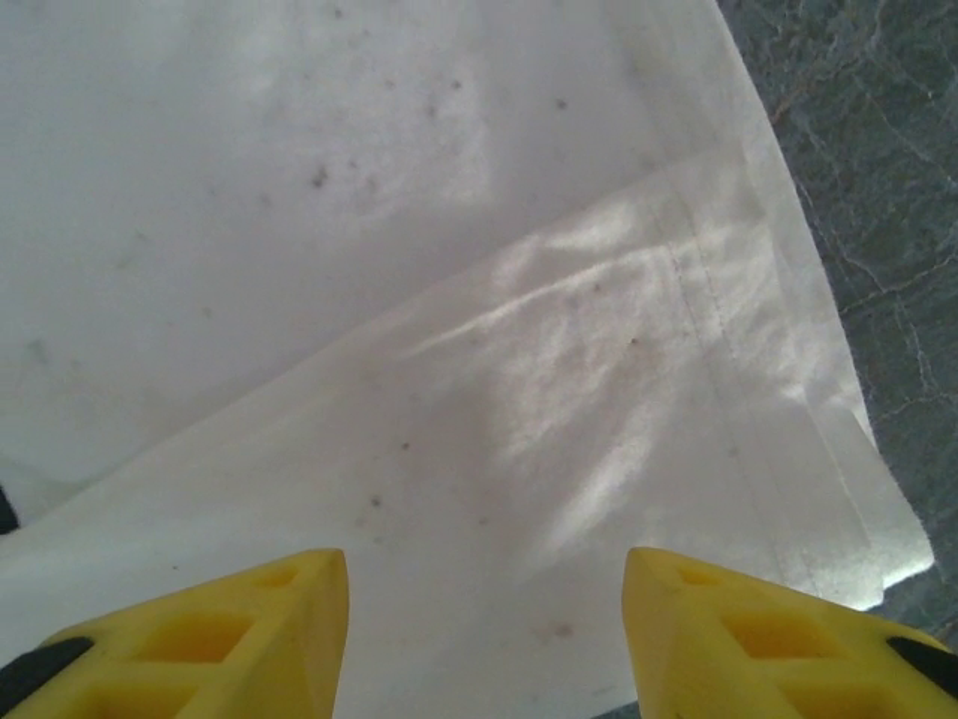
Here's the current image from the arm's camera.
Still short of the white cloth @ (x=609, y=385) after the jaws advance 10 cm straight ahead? Nope
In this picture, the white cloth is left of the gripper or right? right
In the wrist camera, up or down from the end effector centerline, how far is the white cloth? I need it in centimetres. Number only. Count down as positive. -0.3
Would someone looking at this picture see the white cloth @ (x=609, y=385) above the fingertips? Yep
